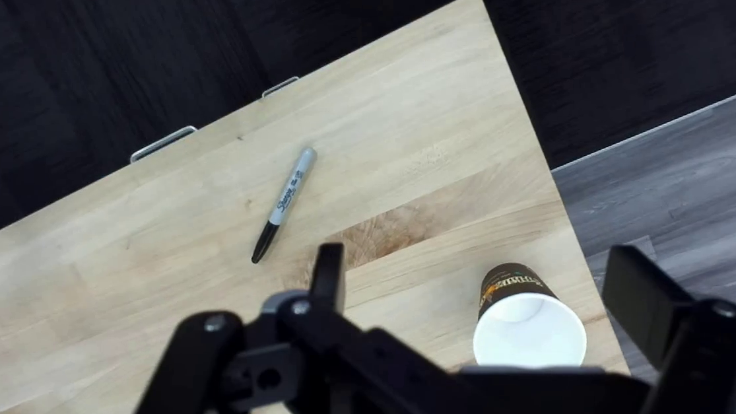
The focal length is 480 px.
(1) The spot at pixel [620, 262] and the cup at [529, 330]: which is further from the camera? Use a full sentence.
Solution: Comparing how far the spot at pixel [620, 262] and the cup at [529, 330] are from the camera, the farther is the cup at [529, 330].
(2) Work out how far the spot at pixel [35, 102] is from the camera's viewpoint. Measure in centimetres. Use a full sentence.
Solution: Measured from the camera, the spot at pixel [35, 102] is 146 cm away.
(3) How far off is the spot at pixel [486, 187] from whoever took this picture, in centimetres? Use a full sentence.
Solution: Measured from the camera, the spot at pixel [486, 187] is 46 cm away.
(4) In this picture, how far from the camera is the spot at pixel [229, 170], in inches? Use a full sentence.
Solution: The spot at pixel [229, 170] lies at roughly 20 in from the camera.
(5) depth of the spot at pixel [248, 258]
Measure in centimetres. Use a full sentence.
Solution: Measured from the camera, the spot at pixel [248, 258] is 52 cm away.
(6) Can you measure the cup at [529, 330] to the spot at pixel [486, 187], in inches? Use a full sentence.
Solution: The 3D distance between the cup at [529, 330] and the spot at pixel [486, 187] comes to 6 in.
